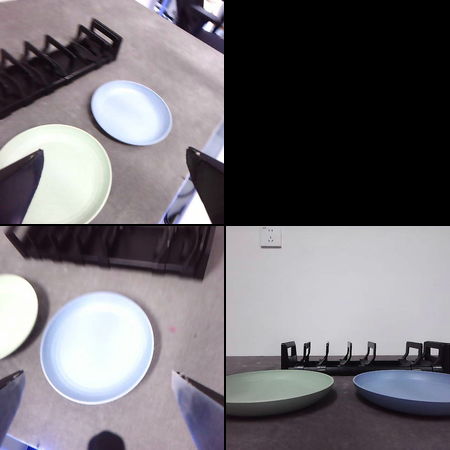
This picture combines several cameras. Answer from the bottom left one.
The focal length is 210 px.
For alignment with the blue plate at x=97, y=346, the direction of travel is left.
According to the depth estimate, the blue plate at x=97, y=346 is 38.7 cm from the camera.
